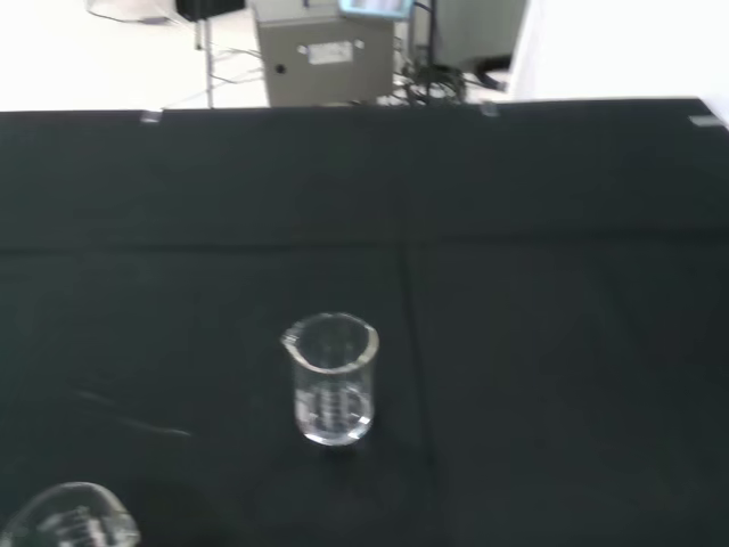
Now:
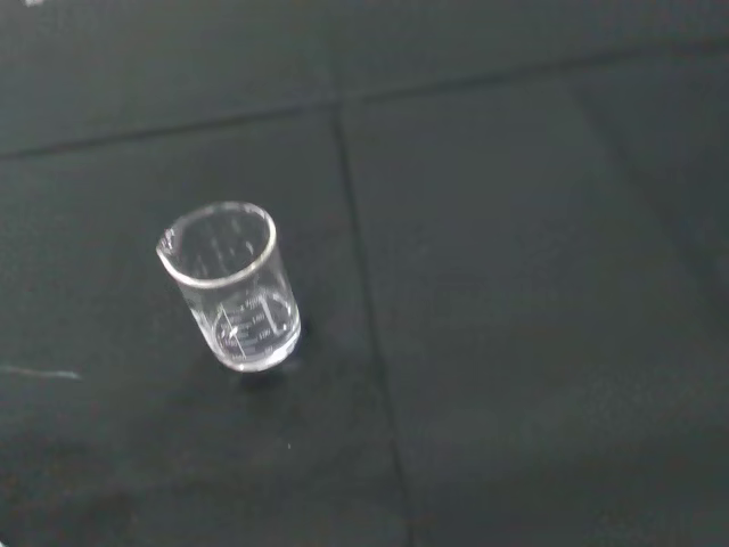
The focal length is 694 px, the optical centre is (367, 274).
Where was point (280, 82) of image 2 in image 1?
[355, 220]
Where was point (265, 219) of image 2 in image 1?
[365, 328]
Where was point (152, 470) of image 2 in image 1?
[249, 515]
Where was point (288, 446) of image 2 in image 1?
[359, 510]
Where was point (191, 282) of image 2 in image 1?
[311, 367]
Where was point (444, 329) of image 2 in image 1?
[484, 435]
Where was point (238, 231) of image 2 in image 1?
[339, 336]
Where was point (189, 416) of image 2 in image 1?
[279, 477]
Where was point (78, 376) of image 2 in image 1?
[189, 434]
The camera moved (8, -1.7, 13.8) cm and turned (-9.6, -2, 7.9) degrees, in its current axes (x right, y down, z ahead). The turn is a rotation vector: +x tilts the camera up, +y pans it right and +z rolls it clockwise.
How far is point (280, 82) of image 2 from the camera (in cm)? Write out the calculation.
Match in image 1: (355, 220)
Lens distortion: small
Without the rotation = (355, 220) rotated by (9.6, 2, -7.9) degrees = (364, 101)
Shift in x = 364 - 280 = 84 px
Pixels from centre = 364 - 367 = -3 px
Depth = (focal length × move right - pixels from centre × move ahead) / shift = (694 × 8 - (-3) × 13.8) / 84 = (5552 - (-41.4)) / 84 = 5593.4 / 84 = 66.6 cm
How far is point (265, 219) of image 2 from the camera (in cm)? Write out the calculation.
Match in image 1: (365, 328)
Lens distortion: small
Without the rotation = (365, 328) rotated by (9.6, 2, -7.9) degrees = (389, 210)
Shift in x = 389 - 265 = 124 px
Pixels from centre = 389 - 367 = 22 px
Depth = (focal length × move right - pixels from centre × move ahead) / shift = (694 × 8 - 22 × 13.8) / 124 = (5552 - 303.6) / 124 = 5248.4 / 124 = 42.3 cm
